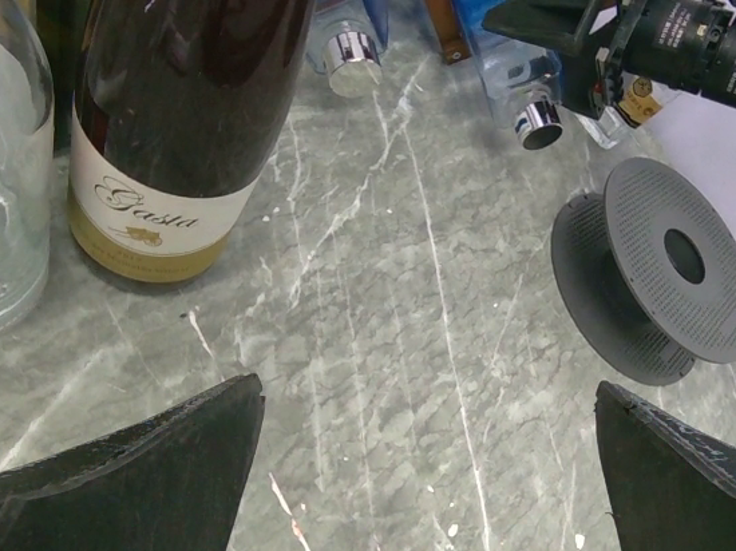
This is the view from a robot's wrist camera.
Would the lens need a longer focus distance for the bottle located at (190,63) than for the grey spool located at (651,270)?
no
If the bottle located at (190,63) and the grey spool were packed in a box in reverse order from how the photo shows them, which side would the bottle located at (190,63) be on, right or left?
right
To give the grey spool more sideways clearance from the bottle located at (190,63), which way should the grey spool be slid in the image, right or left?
right
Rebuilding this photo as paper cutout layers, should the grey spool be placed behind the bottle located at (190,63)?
yes
